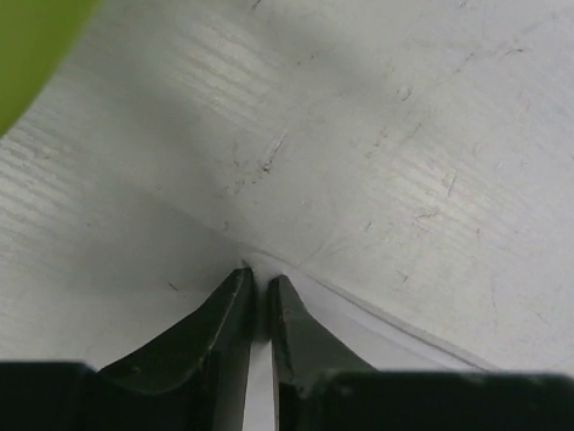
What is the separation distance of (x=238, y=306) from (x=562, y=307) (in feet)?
0.510

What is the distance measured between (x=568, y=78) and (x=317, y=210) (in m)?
0.095

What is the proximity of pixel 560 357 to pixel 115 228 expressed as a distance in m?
0.194

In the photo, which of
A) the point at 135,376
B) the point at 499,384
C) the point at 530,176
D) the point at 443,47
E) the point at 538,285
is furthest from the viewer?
the point at 538,285

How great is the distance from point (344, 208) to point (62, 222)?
0.273 feet

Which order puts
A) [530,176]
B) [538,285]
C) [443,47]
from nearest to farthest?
[443,47]
[530,176]
[538,285]

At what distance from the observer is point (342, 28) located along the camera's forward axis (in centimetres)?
13.3

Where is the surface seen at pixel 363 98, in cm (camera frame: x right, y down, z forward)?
(2.2, -3.4, 14.1)

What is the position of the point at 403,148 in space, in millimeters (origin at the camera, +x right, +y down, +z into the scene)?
(36, -21, 151)

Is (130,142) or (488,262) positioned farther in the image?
(488,262)

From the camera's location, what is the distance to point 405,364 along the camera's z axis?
0.607 ft

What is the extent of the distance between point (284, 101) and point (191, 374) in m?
0.087

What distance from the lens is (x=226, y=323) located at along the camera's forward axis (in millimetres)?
99

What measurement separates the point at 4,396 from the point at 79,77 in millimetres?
104

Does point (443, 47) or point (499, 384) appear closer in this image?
point (499, 384)

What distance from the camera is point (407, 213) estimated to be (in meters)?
0.160

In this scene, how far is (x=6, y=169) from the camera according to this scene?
0.396 feet

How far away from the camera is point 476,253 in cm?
17.5

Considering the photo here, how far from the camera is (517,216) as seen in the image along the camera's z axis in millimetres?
174

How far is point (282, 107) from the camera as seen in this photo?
135 mm

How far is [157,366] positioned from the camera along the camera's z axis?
0.245ft

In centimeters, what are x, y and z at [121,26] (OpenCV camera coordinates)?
(-4.1, -4.7, 11.7)

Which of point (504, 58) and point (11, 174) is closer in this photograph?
point (11, 174)
